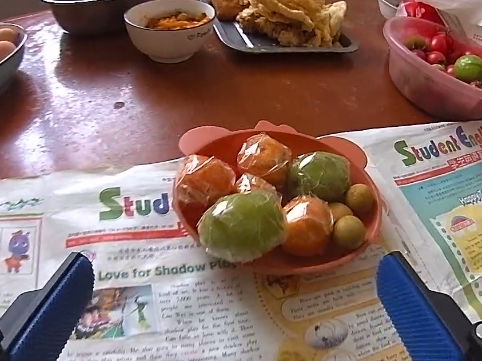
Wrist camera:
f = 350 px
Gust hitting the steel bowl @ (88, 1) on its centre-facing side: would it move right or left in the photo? left
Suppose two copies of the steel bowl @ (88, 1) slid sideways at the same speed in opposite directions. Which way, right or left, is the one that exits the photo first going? left
